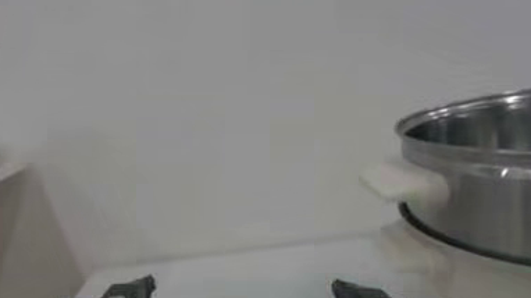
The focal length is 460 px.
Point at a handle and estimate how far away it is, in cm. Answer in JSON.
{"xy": [399, 180], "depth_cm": 35.3}
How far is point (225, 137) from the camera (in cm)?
72.2
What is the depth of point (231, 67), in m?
0.696
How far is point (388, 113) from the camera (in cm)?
69.2
